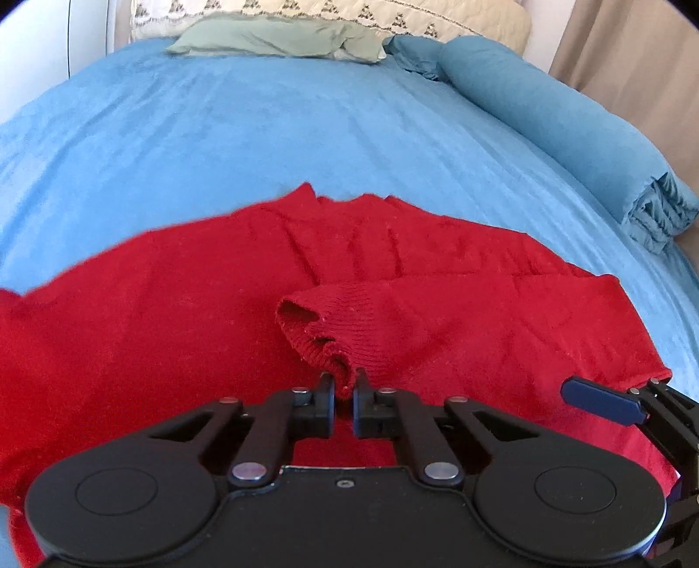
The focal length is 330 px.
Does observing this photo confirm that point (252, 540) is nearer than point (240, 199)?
Yes

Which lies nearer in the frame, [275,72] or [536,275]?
[536,275]

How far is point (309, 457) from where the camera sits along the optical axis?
0.13m

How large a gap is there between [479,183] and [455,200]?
7.7cm

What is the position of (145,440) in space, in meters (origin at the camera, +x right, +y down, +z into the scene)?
(-0.049, 0.034, 0.063)

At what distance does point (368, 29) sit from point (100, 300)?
1129 millimetres

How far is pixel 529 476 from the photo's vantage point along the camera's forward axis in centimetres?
5.2

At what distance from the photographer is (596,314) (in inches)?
9.04

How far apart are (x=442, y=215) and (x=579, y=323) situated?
0.515 ft

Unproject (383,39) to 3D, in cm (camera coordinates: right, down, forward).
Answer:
(15.4, -107.2, 98.9)

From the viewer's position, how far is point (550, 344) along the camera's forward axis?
194 mm

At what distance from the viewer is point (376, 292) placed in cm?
18.5

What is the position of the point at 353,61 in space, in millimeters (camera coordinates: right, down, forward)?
(24, -721, 772)

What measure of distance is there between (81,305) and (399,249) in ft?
0.72

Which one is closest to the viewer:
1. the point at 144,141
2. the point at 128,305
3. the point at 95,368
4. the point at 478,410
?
the point at 478,410

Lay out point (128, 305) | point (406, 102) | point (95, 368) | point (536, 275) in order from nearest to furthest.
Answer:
point (95, 368) < point (128, 305) < point (536, 275) < point (406, 102)

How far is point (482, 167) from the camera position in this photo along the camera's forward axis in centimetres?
39.5

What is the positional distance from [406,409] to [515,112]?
76.8cm

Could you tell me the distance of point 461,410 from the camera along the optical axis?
8.7 centimetres

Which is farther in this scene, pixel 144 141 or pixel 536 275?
pixel 144 141

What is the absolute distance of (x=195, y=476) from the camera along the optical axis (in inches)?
2.15

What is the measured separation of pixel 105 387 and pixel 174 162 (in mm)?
232

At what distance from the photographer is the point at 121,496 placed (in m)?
0.04
